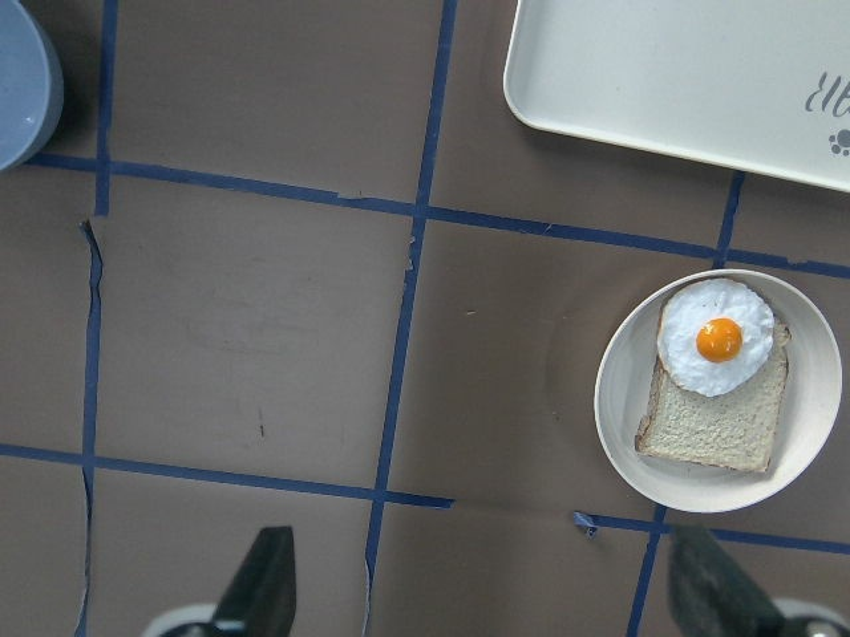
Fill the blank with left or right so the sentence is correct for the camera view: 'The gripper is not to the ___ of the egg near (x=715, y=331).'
Right.
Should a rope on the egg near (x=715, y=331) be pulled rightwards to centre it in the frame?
No.
